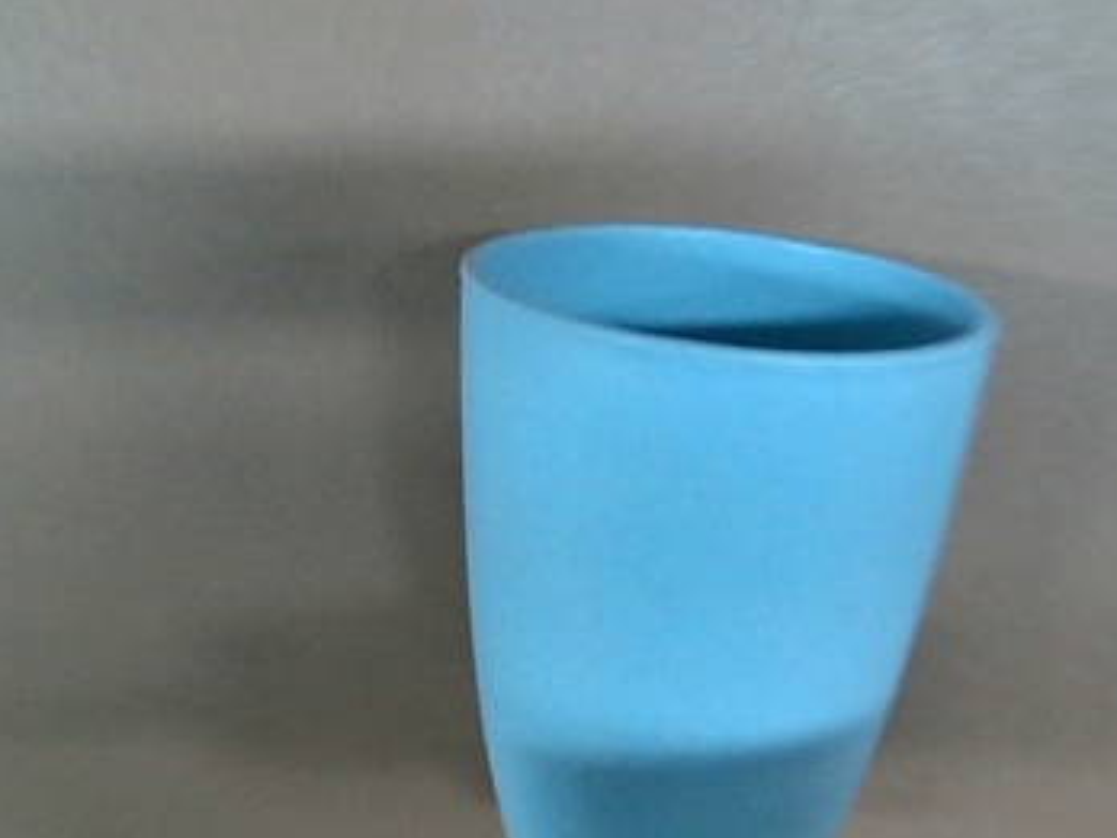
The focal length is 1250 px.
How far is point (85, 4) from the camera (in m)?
0.218
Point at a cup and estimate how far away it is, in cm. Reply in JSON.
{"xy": [714, 419], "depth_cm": 17.0}
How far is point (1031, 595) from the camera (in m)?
0.240
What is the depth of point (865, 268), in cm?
22.1
